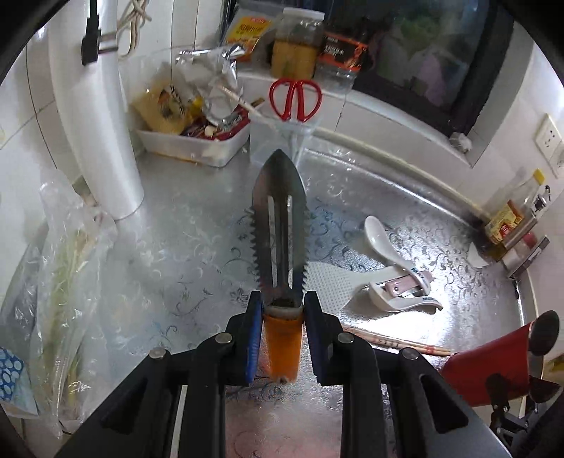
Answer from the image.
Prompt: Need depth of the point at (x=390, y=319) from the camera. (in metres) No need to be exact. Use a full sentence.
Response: The z-distance from the camera to the point at (x=390, y=319) is 0.23 m.

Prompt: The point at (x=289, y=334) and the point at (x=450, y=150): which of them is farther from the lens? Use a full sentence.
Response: Of the point at (x=289, y=334) and the point at (x=450, y=150), the more distant from the viewpoint is the point at (x=450, y=150).

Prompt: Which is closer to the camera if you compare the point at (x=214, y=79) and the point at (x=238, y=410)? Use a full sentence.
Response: In the comparison between the point at (x=214, y=79) and the point at (x=238, y=410), the closer to the camera is the point at (x=238, y=410).

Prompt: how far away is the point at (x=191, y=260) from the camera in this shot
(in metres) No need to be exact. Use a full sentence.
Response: The point at (x=191, y=260) sits 0.23 m from the camera.

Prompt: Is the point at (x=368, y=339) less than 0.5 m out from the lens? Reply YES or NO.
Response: YES

